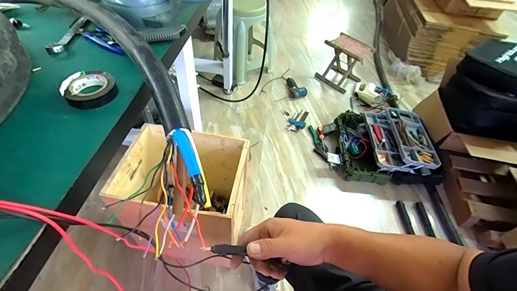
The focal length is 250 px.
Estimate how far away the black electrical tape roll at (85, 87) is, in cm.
39.4
